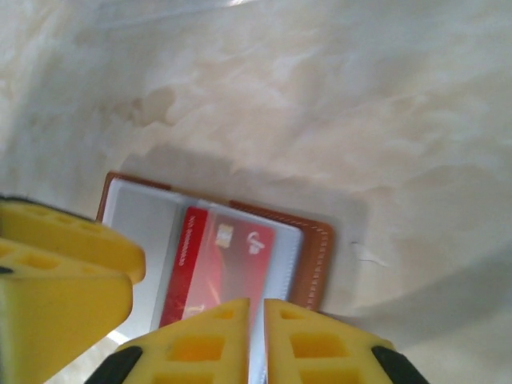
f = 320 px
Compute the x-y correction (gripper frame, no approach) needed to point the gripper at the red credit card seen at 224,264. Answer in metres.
0.016 m to the left, then 0.028 m down
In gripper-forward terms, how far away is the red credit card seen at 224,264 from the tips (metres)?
0.059 m
